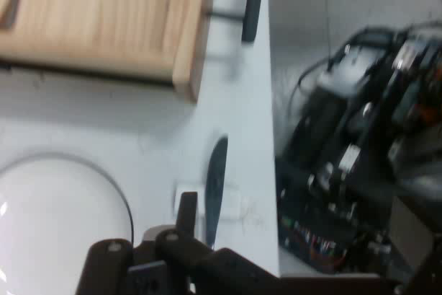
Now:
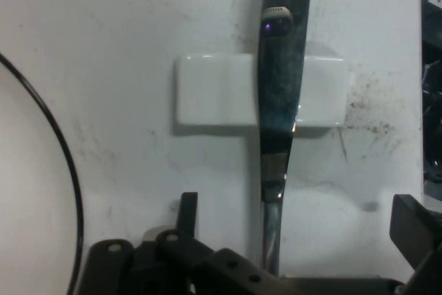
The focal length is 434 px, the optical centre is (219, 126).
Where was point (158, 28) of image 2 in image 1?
[168, 174]
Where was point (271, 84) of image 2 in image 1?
[209, 199]
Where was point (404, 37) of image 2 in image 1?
[267, 185]
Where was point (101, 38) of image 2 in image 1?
[145, 176]
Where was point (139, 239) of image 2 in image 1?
hidden
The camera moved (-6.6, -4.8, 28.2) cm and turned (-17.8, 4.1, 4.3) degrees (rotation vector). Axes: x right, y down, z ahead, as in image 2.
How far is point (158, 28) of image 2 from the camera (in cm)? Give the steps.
In image 1: (168, 174)
Lens distortion: small
Without the rotation = (168, 174) rotated by (17.8, -4.1, -4.3) degrees = (134, 43)
Disparity in x = 134 - 158 = -24 px
Pixels from centre = 134 - 219 = -85 px
Depth = (focal length * move right - pixels from centre * move ahead) / disparity = (434 * (-6.6) - (-85) * 28.2) / (-24) = (-2864.4 - (-2397)) / (-24) = -467.4 / (-24) = 19.5 cm
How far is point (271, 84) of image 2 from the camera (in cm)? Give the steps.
In image 1: (209, 199)
Lens distortion: small
Without the rotation = (209, 199) rotated by (17.8, -4.1, -4.3) degrees = (178, 65)
Disparity in x = 178 - 271 = -93 px
Pixels from centre = 178 - 219 = -41 px
Depth = (focal length * move right - pixels from centre * move ahead) / disparity = (434 * (-6.6) - (-41) * 28.2) / (-93) = (-2864.4 - (-1156.2)) / (-93) = -1708.2 / (-93) = 18.4 cm
